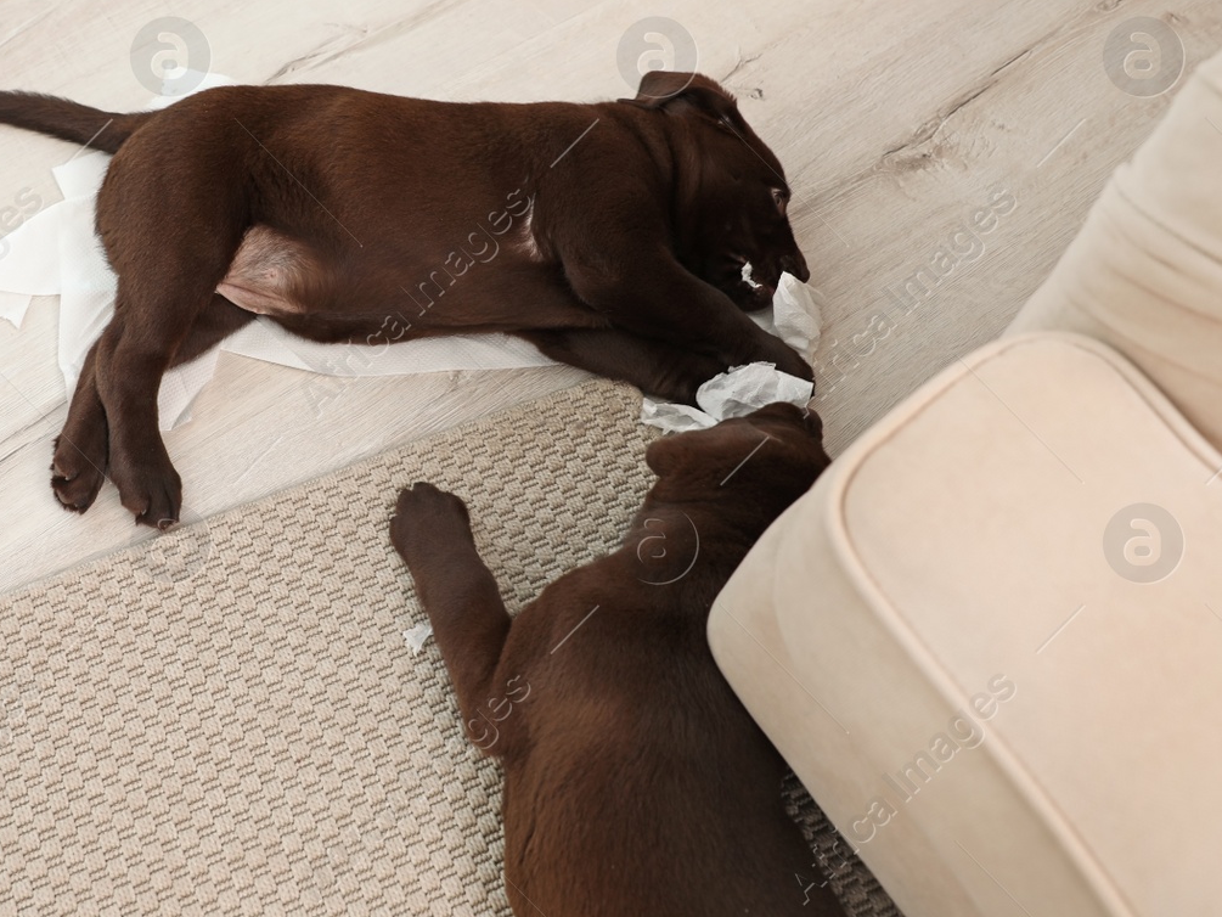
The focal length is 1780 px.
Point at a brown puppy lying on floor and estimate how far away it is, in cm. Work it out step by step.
Pixel: (417, 242)
Opposite edges: (113, 265), (784, 213)
Span in the image = sqrt((784 - 113)^2 + (265 - 213)^2) = 673 px
Real span: about 43.0 cm
Distance from the camera = focal length * real span / span in the image = 1780 * 43.0 / 673 = 113.7 cm
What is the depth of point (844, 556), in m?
0.786
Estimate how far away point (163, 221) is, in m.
1.094
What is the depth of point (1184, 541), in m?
0.795
